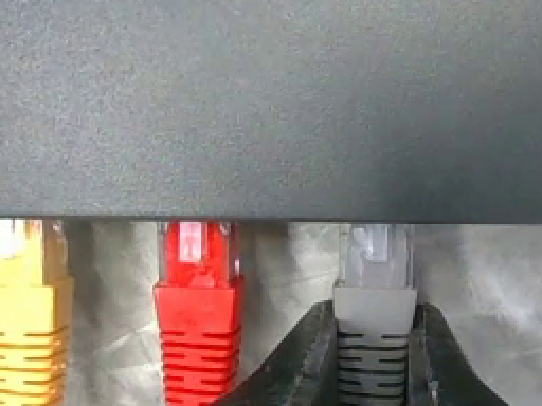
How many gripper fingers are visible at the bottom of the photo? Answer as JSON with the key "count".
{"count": 2}
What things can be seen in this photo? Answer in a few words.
Cable plugs, a dark panel, gripper fingers
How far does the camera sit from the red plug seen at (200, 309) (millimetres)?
Around 139 millimetres
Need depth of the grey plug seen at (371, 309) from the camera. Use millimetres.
Around 137 millimetres
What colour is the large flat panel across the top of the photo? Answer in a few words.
Dark grey
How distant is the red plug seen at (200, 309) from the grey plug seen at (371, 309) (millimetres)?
Around 28 millimetres
